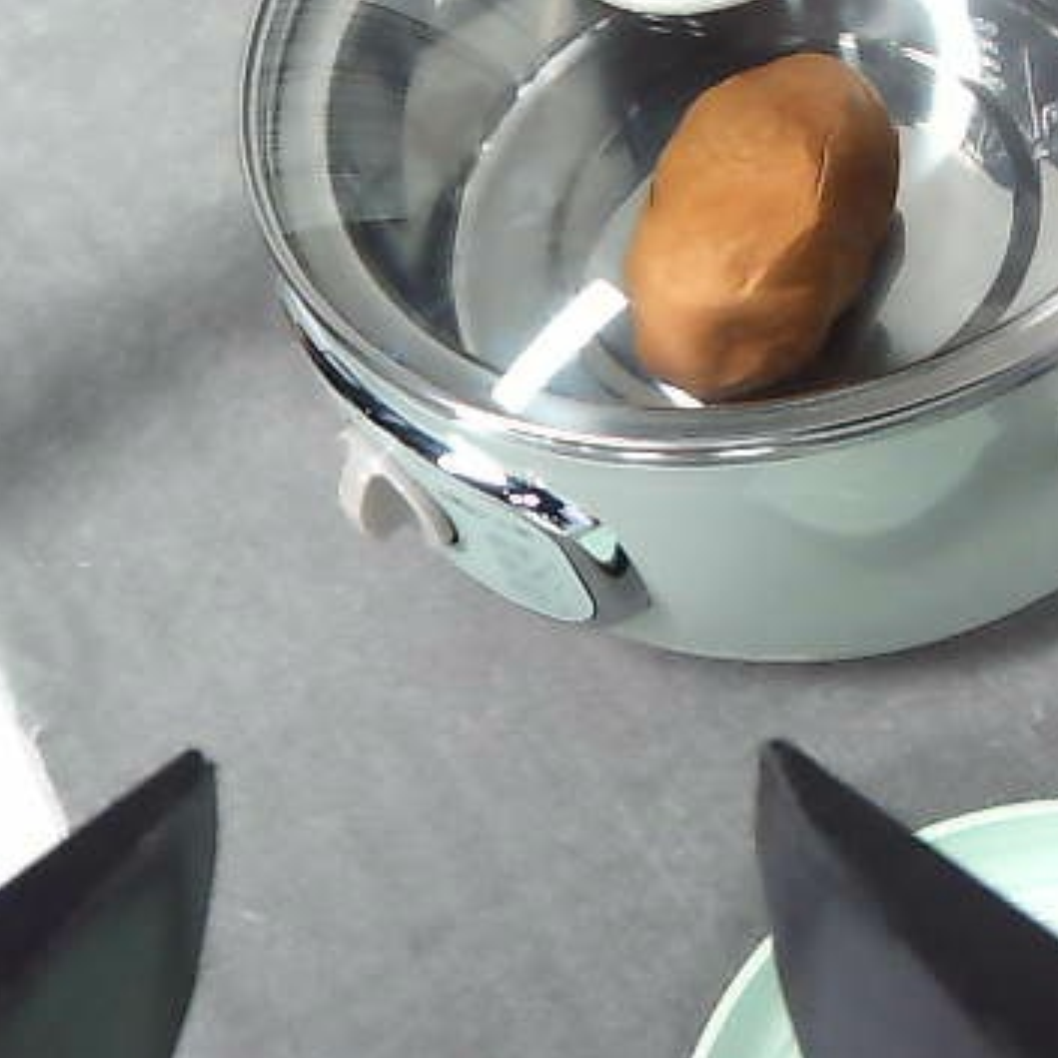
Measured from the camera, the orange-brown potato at (777, 172) is 318 millimeters away.
Physically, the orange-brown potato at (777, 172) is about 86 millimeters in length.
The width across the orange-brown potato at (777, 172) works out to 59 millimeters.
